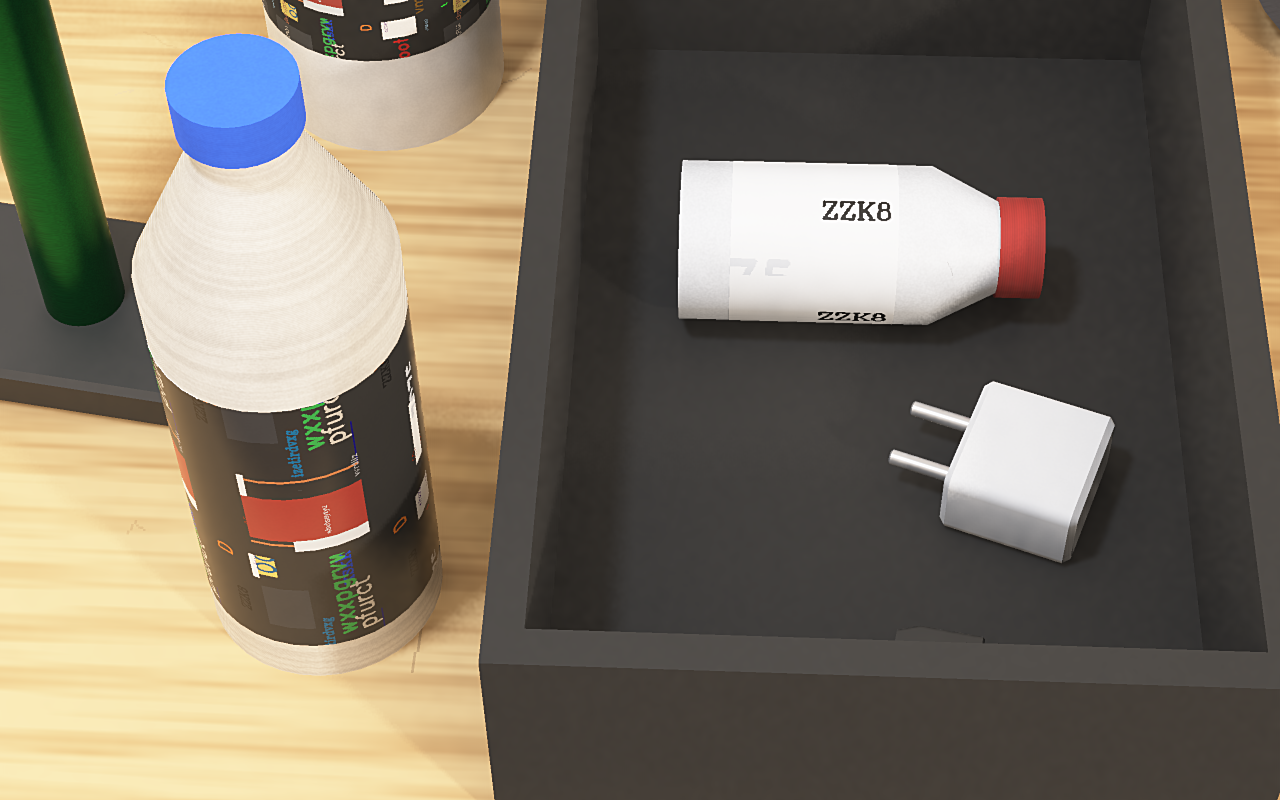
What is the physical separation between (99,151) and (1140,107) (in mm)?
339

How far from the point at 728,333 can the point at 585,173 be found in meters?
0.07

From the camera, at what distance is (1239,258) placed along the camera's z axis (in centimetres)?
69.2

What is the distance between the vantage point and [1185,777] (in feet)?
2.10

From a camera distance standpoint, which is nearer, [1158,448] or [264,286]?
[264,286]

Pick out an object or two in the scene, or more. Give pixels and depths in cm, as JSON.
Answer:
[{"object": "charger", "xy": [1019, 469], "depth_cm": 70.9}]

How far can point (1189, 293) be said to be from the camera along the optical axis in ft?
2.41

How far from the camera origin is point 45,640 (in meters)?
0.71

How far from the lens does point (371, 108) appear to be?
0.81 m

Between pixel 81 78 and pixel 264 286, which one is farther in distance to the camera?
pixel 81 78

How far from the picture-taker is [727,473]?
739mm

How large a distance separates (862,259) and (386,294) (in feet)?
0.60

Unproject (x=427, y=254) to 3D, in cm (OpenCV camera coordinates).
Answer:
(-6.7, -4.6, 79.8)

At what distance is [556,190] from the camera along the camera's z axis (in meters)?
0.71

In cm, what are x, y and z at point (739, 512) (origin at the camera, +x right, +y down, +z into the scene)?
(2.8, 3.2, 73.0)

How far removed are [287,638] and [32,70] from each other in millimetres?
167

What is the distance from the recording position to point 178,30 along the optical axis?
0.86 m

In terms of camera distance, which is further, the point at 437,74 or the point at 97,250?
the point at 437,74
